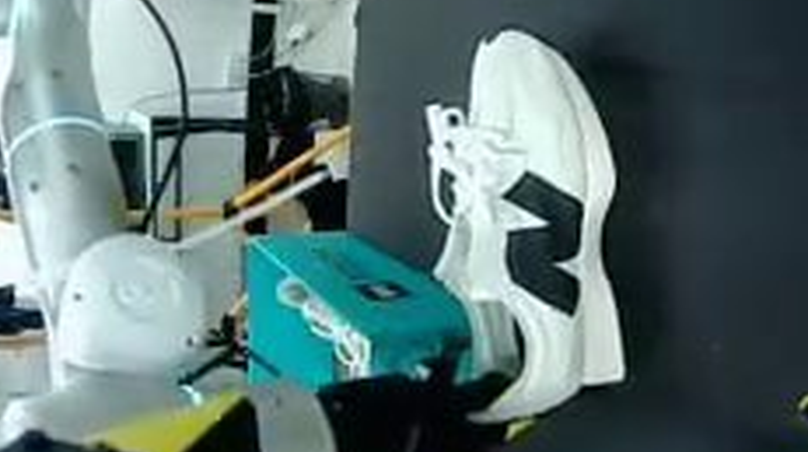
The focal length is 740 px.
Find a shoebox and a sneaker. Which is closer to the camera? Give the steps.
Shoebox: at (341, 310), depth ≈ 76.4 cm
Sneaker: at (519, 159), depth ≈ 54.1 cm
Depths: 54.1 < 76.4
Closer: sneaker
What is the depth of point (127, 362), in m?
0.377
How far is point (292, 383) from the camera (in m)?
0.420
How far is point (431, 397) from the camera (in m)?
0.468
